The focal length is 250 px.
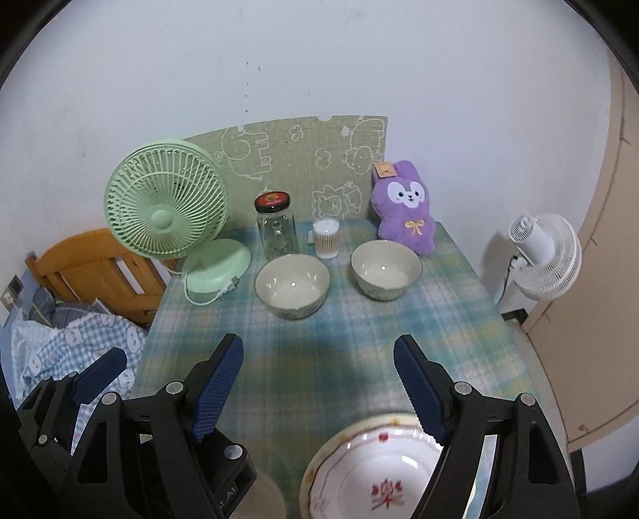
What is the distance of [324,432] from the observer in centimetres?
28.0

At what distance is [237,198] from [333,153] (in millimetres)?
252

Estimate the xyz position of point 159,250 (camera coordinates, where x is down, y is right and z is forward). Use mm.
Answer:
(-39, -263, 348)

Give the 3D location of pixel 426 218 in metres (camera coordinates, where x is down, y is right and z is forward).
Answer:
(-0.120, 0.235, 0.487)

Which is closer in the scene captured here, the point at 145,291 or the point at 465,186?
the point at 465,186

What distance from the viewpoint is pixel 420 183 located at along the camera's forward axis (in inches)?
19.48

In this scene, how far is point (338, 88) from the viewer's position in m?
0.40

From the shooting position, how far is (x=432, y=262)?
0.50 metres

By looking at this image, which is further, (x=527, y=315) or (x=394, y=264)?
(x=527, y=315)

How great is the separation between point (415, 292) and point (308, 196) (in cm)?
33.1

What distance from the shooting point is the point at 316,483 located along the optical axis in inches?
7.58

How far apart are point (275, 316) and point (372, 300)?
0.18 m

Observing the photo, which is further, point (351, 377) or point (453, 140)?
point (453, 140)

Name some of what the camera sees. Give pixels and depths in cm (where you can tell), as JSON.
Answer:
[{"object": "larger", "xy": [292, 286], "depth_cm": 43.8}, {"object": "grey-brown bowl", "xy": [272, 501]}, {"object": "smaller", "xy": [385, 268], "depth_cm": 45.3}]

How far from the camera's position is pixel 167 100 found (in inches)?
14.11

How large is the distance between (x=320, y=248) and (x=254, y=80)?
389 millimetres

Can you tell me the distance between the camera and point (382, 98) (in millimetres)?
412

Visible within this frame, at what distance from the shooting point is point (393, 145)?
1.612 ft
